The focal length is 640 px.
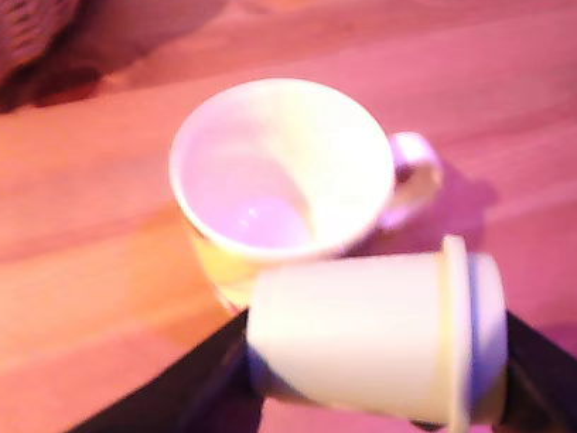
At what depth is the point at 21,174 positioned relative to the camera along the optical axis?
33.6 centimetres

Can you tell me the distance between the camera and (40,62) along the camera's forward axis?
379 millimetres

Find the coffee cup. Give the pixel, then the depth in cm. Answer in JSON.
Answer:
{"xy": [283, 173], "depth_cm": 29.7}

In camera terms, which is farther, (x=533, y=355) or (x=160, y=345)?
(x=160, y=345)

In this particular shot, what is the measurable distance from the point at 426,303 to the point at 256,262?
120mm

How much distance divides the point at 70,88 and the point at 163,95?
5.2 cm

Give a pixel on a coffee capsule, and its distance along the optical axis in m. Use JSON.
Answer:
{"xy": [375, 336], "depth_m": 0.107}

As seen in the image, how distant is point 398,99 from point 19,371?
0.234 meters

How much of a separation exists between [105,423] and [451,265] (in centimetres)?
5.8

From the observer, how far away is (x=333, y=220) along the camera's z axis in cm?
29.5

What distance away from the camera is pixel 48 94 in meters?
0.366

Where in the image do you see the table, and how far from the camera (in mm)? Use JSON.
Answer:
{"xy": [566, 30], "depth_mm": 402}

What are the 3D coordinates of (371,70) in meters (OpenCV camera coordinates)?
(0.050, -0.088, 0.380)

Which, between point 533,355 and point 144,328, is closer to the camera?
point 533,355

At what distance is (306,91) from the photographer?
0.854 ft

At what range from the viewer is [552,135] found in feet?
1.158

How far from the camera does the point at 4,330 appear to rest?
0.291m

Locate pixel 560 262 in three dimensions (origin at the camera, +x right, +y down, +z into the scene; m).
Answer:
(0.133, 0.023, 0.309)

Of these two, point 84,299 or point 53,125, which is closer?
point 84,299

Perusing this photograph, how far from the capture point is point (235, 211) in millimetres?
300
